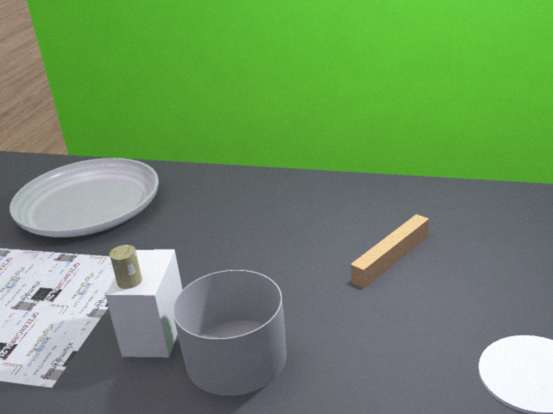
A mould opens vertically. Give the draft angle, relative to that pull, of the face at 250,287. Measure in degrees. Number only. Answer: 1
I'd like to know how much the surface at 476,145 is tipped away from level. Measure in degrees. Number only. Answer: 90
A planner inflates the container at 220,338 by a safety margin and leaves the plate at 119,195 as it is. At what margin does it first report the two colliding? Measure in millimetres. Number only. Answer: 234
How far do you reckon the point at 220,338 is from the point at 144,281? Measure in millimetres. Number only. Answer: 109
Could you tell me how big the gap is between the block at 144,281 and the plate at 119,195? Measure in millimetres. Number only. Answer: 156
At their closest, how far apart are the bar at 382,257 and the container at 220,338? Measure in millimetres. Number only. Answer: 110
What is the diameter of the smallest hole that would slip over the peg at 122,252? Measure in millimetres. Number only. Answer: 24
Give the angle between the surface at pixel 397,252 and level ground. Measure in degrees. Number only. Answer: 90
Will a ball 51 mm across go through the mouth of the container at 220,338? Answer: Yes
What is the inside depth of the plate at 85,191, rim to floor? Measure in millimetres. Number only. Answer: 21
